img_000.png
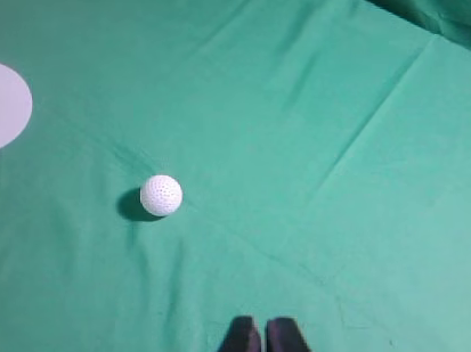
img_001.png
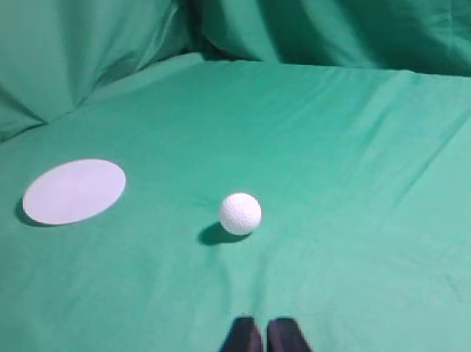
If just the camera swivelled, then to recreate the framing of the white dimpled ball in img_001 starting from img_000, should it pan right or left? Left.
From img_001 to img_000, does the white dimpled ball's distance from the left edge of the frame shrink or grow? Shrink.
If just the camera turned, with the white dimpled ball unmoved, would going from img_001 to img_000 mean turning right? Yes.
